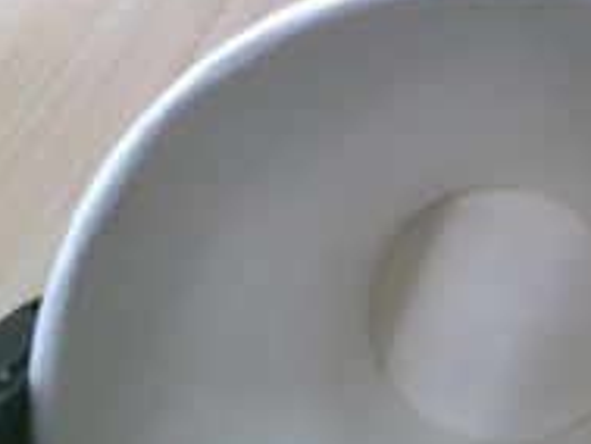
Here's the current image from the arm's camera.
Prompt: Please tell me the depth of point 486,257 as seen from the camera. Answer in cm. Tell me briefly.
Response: Around 14.3 cm.

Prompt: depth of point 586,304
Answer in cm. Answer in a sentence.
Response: The camera is 13.5 cm from point 586,304.

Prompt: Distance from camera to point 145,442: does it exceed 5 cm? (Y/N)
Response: Y

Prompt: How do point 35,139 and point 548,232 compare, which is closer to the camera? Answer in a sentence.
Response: Point 548,232 is nearer the lens.

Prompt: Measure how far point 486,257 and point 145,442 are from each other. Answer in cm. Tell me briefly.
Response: Best guess: 8.6 cm.

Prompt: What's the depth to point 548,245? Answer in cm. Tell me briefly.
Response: Depth: 13.8 cm.

